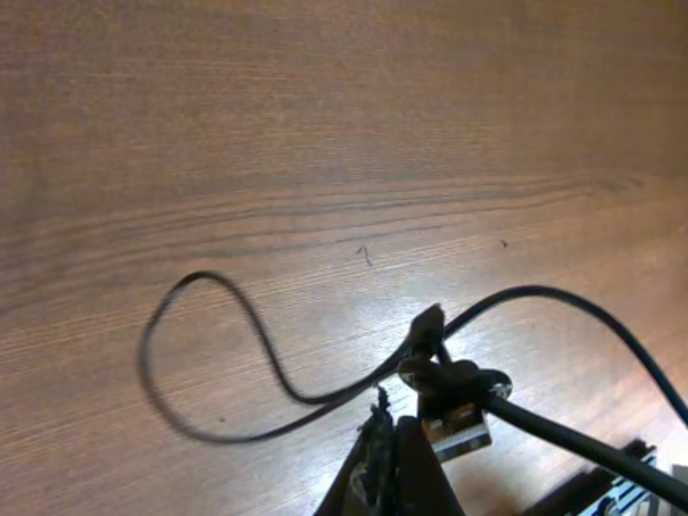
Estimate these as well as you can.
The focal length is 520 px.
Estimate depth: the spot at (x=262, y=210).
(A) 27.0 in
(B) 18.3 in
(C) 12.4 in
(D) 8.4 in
C
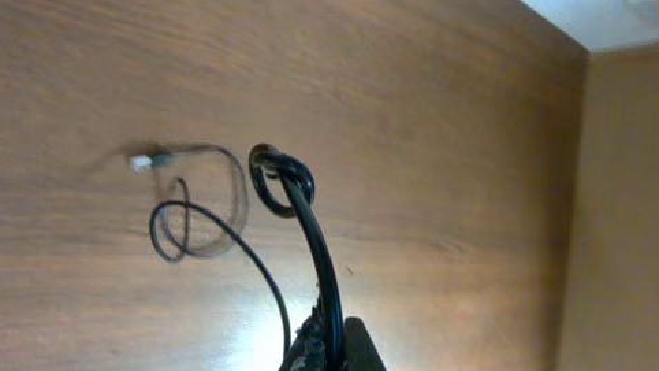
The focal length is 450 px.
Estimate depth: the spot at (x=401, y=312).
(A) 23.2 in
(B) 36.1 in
A
